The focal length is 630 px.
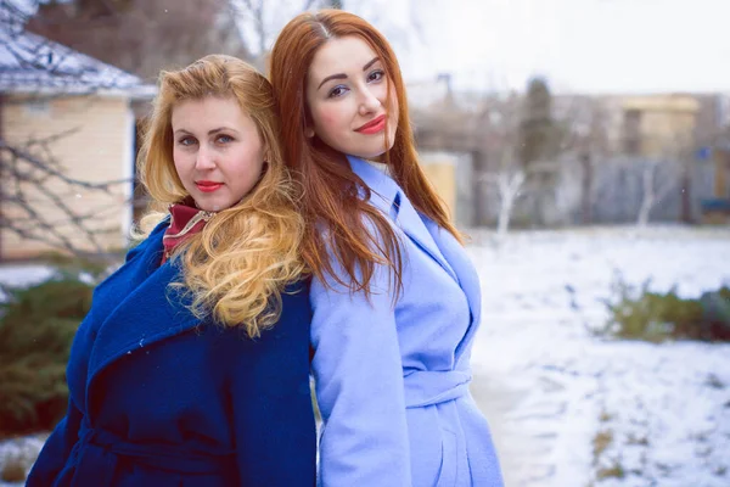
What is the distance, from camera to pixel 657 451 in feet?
12.7

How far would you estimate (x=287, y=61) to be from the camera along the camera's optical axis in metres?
1.64

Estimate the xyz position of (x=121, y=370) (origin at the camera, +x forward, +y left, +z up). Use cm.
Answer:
(147, 56, -29)

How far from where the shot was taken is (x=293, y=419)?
1372 millimetres

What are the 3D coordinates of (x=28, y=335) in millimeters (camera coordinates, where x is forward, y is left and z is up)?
(4559, 2421, -661)

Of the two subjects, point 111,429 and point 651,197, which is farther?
point 651,197

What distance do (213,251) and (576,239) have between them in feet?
40.0

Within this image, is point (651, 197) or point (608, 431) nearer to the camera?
point (608, 431)

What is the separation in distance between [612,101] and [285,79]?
15.2m

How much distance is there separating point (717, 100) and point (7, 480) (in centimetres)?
1277

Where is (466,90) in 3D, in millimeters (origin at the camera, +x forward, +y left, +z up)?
(9273, -1487, 2235)

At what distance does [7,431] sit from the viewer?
176 inches

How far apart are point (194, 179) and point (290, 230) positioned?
11.0 inches

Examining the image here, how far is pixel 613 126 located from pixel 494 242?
5.35 metres

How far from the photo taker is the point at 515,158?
14156 mm

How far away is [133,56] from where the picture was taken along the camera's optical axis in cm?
859

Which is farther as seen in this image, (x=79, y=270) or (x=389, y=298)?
(x=79, y=270)

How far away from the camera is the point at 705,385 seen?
474 centimetres

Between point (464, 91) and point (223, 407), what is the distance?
8.56 m

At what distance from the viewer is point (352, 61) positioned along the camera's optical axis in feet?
5.29

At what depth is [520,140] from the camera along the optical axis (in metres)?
13.4

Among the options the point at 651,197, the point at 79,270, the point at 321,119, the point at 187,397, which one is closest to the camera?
the point at 187,397

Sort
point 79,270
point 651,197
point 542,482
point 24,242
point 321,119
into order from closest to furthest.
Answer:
point 321,119, point 542,482, point 79,270, point 24,242, point 651,197
